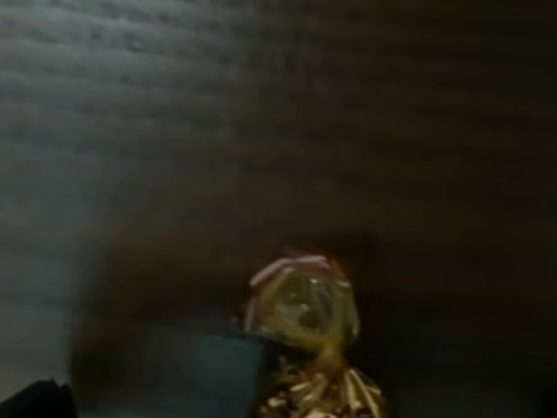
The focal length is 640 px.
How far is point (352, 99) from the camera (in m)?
0.084
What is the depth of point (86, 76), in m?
0.083
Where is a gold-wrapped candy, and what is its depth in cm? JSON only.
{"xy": [322, 413], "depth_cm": 9.0}
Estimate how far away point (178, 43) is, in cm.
8.2
